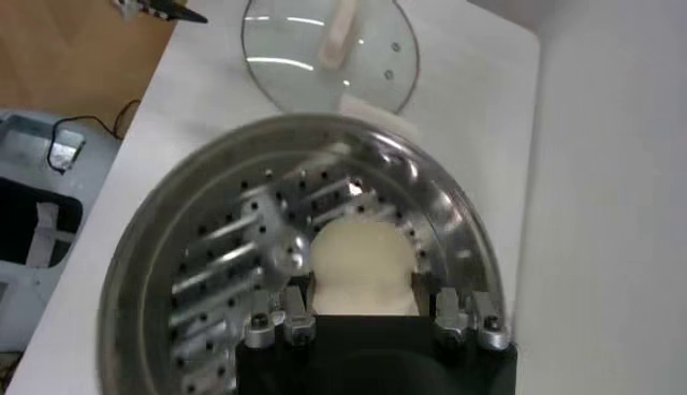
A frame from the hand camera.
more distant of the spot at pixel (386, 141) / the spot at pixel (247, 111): The spot at pixel (247, 111).
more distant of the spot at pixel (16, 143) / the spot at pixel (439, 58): The spot at pixel (16, 143).
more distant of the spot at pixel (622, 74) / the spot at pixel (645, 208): The spot at pixel (622, 74).
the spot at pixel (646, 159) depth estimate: 0.419 metres.
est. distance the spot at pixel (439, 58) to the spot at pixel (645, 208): 0.367 metres.
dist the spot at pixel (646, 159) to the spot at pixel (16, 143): 1.274 metres.
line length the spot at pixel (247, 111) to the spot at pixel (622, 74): 0.528 metres.
